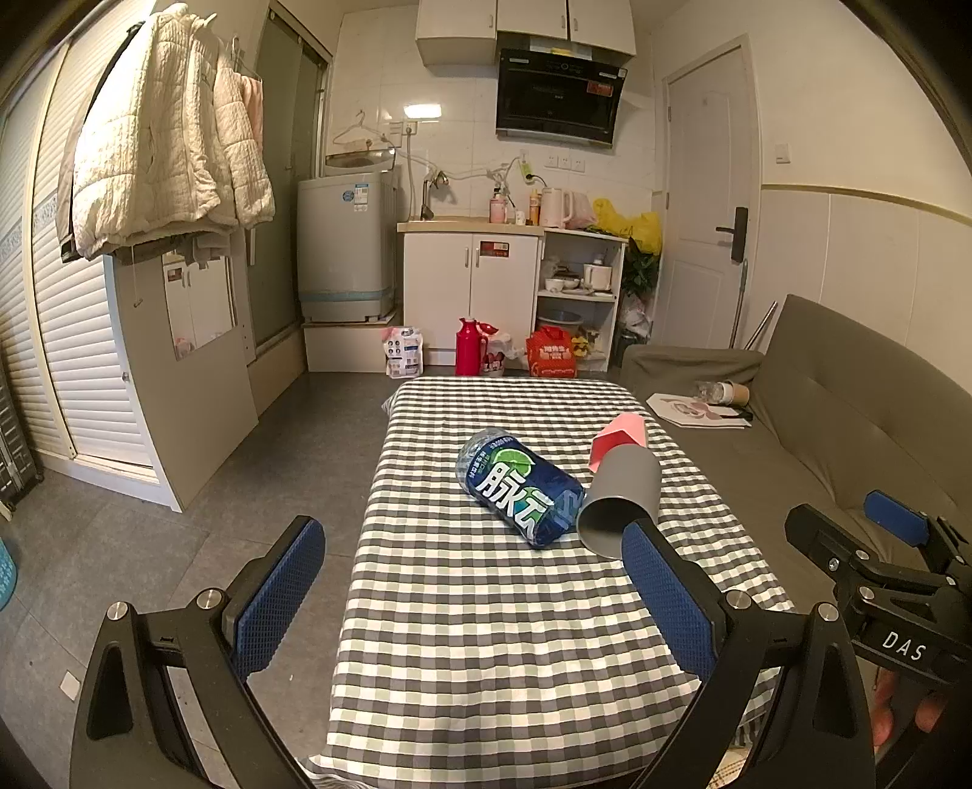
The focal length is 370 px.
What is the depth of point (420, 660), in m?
0.21
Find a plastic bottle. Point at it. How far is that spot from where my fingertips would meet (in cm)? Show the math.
Where the fingertips would meet: at (471, 512), depth: about 13.1 cm
Plastic bottle: at (508, 477), depth: about 31.3 cm
Ahead = object depth - fingertip depth = 31.3 - 13.1 = 18.2 cm
Right of the fingertips: about 3.1 cm
Down from the fingertips: about 1.8 cm
Straight-line distance = sqrt(ahead^2 + right^2 + down^2) = sqrt(18.2^2 + 3.1^2 + 1.8^2) = 18.5 cm
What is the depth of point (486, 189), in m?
1.97
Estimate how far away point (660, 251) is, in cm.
190.0
